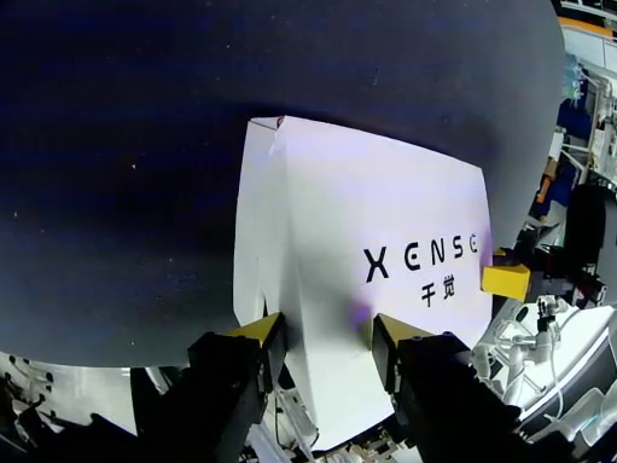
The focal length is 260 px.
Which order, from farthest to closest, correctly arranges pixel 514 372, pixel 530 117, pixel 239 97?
pixel 514 372
pixel 530 117
pixel 239 97

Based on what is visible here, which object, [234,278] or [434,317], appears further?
[234,278]

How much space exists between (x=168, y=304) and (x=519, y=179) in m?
0.534

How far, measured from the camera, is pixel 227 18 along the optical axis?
0.093 m

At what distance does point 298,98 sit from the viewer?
134mm

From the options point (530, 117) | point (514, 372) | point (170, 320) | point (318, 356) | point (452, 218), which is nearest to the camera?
point (318, 356)

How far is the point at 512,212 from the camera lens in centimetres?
38.5

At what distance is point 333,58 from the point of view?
128 mm

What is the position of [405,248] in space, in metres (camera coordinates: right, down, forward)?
(0.046, 0.008, 0.116)

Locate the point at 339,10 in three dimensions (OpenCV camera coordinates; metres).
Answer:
(0.016, -0.134, 0.111)

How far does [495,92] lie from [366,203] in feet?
0.859

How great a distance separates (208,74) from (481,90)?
0.258 metres

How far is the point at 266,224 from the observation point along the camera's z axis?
0.108m

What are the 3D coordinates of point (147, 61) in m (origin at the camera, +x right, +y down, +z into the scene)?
(-0.084, -0.084, 0.088)

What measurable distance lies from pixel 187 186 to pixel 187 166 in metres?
0.012

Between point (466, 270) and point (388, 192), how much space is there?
95 mm

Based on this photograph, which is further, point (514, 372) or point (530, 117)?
point (514, 372)

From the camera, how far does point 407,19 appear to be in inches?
5.04

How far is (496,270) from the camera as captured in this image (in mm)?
149

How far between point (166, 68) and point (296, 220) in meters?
0.104

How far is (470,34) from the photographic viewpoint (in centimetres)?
15.2

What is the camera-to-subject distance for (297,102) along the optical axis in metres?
0.136

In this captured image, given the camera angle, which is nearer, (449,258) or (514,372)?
(449,258)
